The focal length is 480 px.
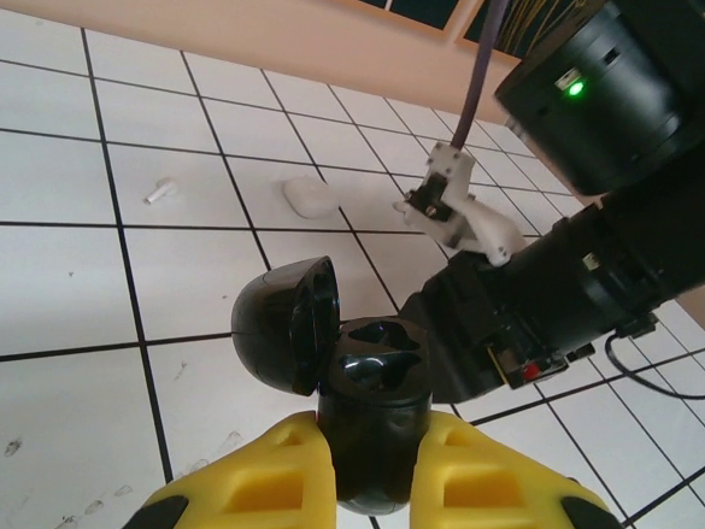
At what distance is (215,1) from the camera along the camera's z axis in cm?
54.2

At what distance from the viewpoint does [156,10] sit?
52.5 cm

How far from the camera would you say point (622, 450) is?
0.391m

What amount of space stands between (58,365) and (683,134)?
305mm

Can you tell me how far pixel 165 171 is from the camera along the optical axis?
0.396 meters

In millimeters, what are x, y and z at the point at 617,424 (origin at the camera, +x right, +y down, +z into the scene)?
(234, 142, 412)

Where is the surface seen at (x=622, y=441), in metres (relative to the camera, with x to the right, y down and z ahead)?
(0.231, 0.152, 0.399)

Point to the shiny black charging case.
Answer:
[374, 383]

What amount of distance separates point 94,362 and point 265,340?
8.83 inches

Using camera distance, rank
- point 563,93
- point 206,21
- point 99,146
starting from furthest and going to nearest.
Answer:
1. point 206,21
2. point 99,146
3. point 563,93

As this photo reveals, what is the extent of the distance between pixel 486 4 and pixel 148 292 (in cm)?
65.0

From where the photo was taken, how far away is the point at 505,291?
0.767 feet

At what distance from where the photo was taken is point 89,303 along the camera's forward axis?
0.933ft

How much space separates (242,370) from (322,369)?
22.4 cm

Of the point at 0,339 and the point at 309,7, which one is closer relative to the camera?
the point at 0,339

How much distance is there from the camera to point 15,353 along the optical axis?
24.7 centimetres

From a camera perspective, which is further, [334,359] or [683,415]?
[683,415]

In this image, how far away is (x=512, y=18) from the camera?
73.9 cm

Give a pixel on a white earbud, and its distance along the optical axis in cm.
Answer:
(159, 194), 36.7 cm
